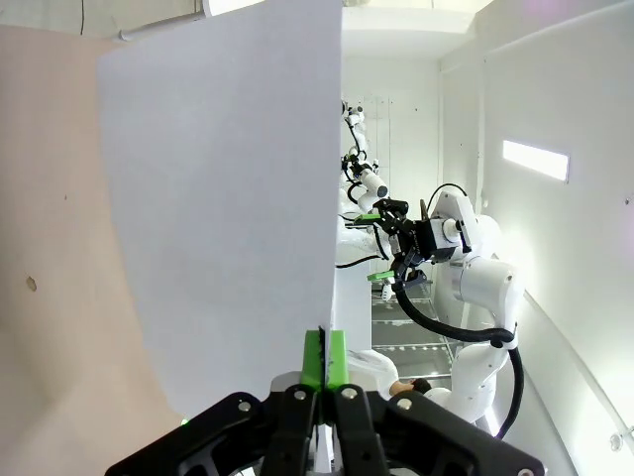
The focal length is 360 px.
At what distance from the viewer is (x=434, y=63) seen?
183.13 inches

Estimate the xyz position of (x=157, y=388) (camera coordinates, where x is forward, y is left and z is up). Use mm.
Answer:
(473, 242, -223)

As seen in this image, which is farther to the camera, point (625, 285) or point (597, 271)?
point (597, 271)

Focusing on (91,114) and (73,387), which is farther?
(91,114)

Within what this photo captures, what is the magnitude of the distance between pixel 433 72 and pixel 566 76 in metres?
3.211

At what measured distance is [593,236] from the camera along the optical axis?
1761mm

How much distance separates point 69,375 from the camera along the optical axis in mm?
294

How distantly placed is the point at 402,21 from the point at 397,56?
3.750 ft

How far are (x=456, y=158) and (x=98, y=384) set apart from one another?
492.5 centimetres

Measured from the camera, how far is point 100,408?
0.337m

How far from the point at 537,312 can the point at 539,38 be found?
2182 mm

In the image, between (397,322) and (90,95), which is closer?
(90,95)

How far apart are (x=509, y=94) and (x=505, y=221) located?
1223mm

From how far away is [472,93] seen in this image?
3659mm

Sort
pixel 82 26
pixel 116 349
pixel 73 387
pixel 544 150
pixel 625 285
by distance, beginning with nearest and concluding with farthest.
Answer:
pixel 73 387
pixel 116 349
pixel 82 26
pixel 625 285
pixel 544 150

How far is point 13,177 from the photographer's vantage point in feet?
0.754

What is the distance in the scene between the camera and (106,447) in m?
0.330

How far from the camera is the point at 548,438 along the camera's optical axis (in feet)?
6.781

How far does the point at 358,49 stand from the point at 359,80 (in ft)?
1.981

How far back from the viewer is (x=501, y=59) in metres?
2.756

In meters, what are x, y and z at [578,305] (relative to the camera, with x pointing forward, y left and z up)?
(1.932, -1.760, -0.438)

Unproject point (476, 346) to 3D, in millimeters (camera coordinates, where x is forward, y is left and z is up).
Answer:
(697, -346, -228)

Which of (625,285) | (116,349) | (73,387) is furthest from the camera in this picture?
(625,285)
